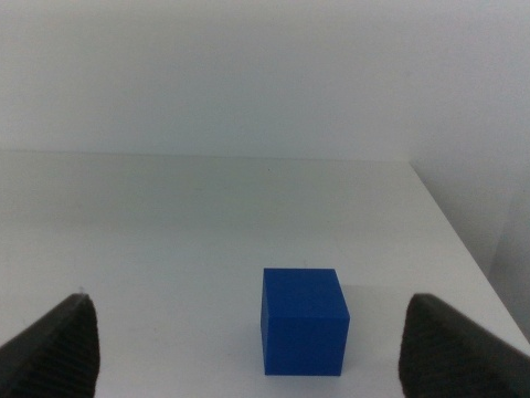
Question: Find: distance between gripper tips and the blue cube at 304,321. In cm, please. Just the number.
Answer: 19.4

